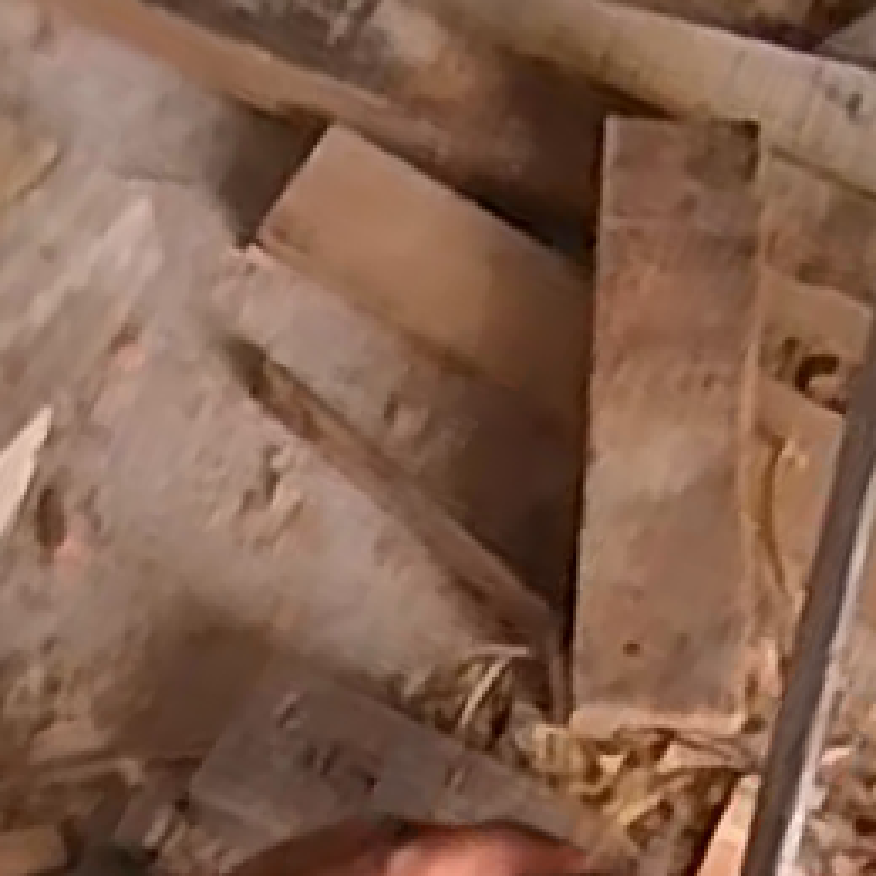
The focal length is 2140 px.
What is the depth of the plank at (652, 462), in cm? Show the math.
Endpoints: (695, 123), (656, 733)
Real size ≈ 23.0 cm
Size in pixels = sqrt((695 - 656)^2 + (733 - 123)^2) = 611 px
Depth = focal length * real size / size in pixels = 2140 * 23.0 / 611 = 80.6 cm
